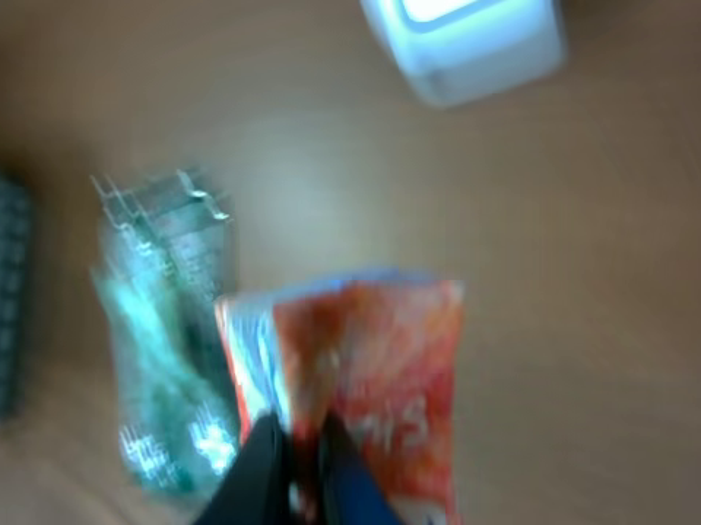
Operator: I need to know which is nearer the camera, the spot at (211, 50) or the spot at (2, 337).
a: the spot at (211, 50)
b: the spot at (2, 337)
Robot: a
Operator: Need depth of the spot at (173, 395) from the camera.
a: 98 mm
b: 203 mm
c: 48 mm
d: 419 mm
Robot: d
Operator: From the camera's point of view, is the spot at (83, 409) or the spot at (212, 355) farther away?
a: the spot at (83, 409)
b: the spot at (212, 355)
Robot: a
Operator: I'd like to know the distance between the spot at (211, 50) and the spot at (149, 378).
a: 321 mm
b: 536 mm
Robot: a
